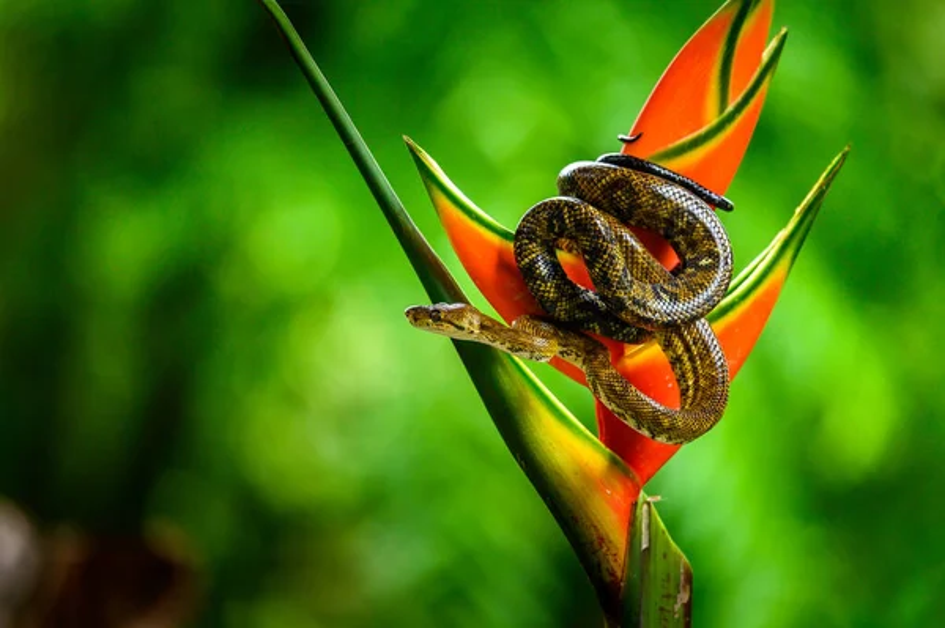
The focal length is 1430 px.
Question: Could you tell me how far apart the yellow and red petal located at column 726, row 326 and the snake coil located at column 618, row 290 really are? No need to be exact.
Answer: 4 cm

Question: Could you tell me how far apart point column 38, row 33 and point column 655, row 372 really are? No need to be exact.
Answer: 27 cm

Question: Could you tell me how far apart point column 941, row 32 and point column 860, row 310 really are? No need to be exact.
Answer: 12 cm

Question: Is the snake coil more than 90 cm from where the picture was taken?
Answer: no

